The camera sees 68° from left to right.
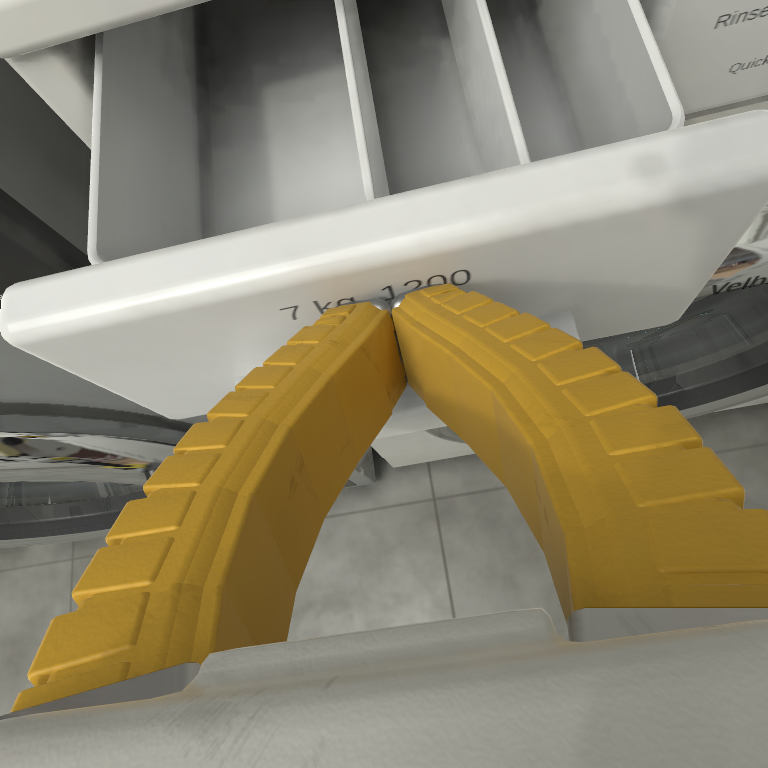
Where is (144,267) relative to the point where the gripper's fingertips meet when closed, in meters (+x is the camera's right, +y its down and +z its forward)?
(-0.069, -0.018, -0.015)

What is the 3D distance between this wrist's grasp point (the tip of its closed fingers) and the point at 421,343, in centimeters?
2.9

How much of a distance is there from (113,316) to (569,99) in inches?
7.94

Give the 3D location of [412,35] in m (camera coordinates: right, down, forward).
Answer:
(0.014, -0.168, 0.272)

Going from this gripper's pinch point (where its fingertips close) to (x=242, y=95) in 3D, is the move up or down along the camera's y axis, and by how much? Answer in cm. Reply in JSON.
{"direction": "up", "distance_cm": 13.0}

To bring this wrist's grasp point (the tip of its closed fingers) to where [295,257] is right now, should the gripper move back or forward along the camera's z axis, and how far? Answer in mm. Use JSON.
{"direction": "back", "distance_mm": 22}

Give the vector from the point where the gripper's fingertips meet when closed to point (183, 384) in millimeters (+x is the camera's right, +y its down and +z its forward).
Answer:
(-77, 14, 35)

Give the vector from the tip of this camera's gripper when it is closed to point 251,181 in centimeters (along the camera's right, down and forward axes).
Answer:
(-6.6, -8.1, 9.5)

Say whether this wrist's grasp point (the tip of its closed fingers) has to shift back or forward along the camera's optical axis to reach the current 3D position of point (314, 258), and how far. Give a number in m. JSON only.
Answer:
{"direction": "back", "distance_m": 0.023}

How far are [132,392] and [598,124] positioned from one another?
0.197 metres

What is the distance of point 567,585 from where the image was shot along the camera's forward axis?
80mm

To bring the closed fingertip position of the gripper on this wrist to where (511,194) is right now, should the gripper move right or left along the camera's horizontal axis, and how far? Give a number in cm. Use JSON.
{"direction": "right", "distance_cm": 2.7}

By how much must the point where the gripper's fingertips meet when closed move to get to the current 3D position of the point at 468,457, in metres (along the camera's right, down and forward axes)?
(0.137, 0.136, 0.777)

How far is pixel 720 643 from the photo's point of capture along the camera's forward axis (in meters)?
0.044

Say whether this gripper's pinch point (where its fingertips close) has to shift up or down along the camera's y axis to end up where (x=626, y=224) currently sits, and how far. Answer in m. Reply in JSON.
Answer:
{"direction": "up", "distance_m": 0.027}

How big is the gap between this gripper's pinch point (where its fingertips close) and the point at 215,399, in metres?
0.091

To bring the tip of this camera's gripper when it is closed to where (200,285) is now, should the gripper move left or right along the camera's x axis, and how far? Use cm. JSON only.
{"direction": "left", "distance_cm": 5.3}

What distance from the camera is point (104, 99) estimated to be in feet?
0.630

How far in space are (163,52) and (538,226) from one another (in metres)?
0.205

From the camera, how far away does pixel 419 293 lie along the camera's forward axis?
155 mm
